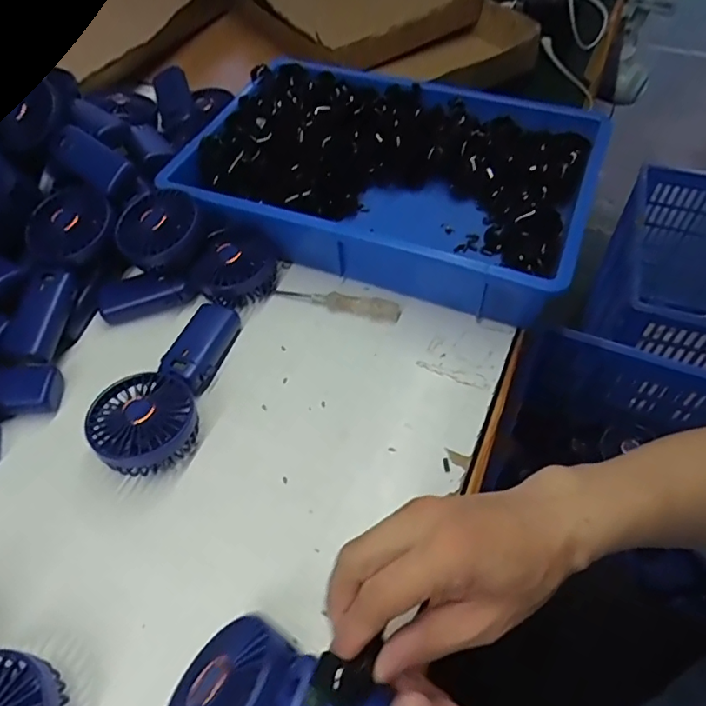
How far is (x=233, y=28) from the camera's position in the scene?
90.5 centimetres

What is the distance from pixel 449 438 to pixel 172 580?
0.250 m

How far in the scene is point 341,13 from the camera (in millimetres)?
1063

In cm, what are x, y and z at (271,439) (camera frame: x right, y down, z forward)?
(-7.2, 7.6, 48.3)

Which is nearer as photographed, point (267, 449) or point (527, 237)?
point (267, 449)

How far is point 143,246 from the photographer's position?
529mm

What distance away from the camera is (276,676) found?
28.1cm

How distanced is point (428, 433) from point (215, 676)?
0.254 metres

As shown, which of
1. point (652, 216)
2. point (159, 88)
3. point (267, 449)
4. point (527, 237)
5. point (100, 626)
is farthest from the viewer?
point (652, 216)

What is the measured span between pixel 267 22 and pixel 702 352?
101.6 centimetres

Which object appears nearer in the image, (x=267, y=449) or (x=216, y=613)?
(x=216, y=613)

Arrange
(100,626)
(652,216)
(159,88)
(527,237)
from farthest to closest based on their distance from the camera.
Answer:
(652,216) > (159,88) > (527,237) > (100,626)

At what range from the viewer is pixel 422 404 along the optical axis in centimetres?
50.1

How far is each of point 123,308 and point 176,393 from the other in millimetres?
146

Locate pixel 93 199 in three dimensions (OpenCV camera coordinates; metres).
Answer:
(-0.267, -0.158, 0.562)

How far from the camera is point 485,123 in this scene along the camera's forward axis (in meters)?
0.644

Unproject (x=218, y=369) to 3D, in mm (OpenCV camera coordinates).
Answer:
(-128, 15, 519)

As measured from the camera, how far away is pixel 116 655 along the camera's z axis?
15.22 inches

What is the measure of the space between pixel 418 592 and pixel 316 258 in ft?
1.286

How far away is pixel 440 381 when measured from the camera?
1.680 feet

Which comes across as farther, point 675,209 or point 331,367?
point 675,209

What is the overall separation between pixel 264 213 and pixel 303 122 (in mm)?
125

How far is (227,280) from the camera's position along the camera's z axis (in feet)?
1.829
